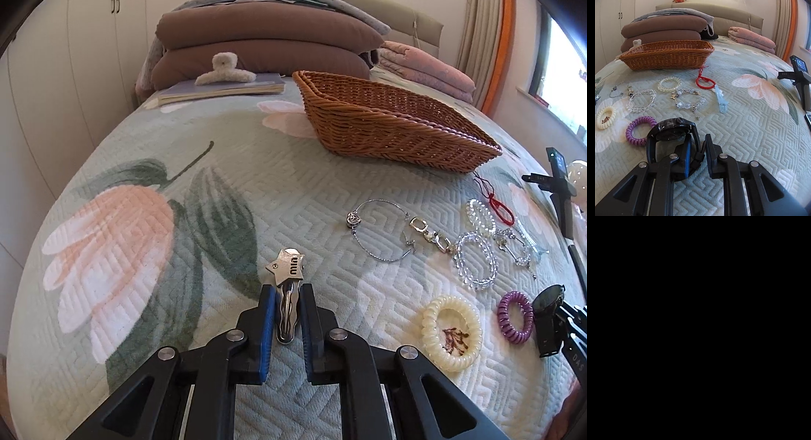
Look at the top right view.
**Question:** Which is closer: the black watch at (671, 131), the pink folded blanket at (751, 39)?
[A] the black watch
[B] the pink folded blanket
**Answer:** [A] the black watch

**Question:** How much more distant than the point at (740, 102) is the point at (720, 78)?
[A] 0.059 m
[B] 0.124 m
**Answer:** [A] 0.059 m

**Question:** Using depth, how far is the point at (681, 109) from the pink folded blanket at (751, 39)?
[A] 0.893 m
[B] 1.342 m
**Answer:** [B] 1.342 m

**Question:** How far does the camera sit from the blue clip at (720, 101)?
[A] 0.088 m
[B] 0.181 m
**Answer:** [B] 0.181 m

**Question:** Now determine: the point at (713, 147) or the point at (726, 28), which is farther from the camera?
[A] the point at (713, 147)
[B] the point at (726, 28)
**Answer:** [B] the point at (726, 28)

**Question:** i need the depth for the point at (742, 72)
[A] 0.298 m
[B] 0.606 m
[C] 0.147 m
**Answer:** [A] 0.298 m

**Question:** Where along the depth axis is the point at (681, 109), counting from the camera?
[A] 0.163 m
[B] 0.290 m
[C] 0.919 m
[D] 0.516 m
**Answer:** [A] 0.163 m

